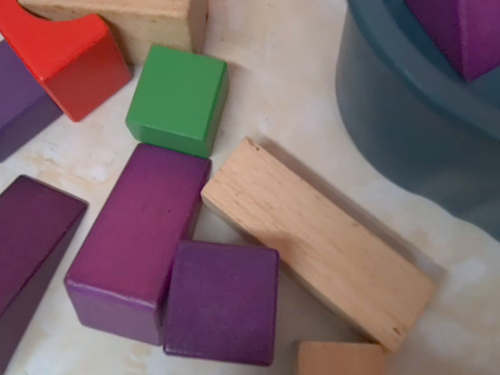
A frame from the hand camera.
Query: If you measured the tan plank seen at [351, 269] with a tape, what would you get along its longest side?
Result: It's 74 millimeters long.
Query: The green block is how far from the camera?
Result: It's 142 millimeters away.
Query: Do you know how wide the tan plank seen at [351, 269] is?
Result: About 25 millimeters across.
